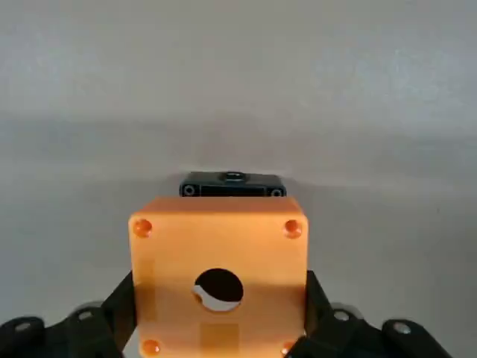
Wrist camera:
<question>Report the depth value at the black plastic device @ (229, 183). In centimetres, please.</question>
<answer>19.2 cm.</answer>
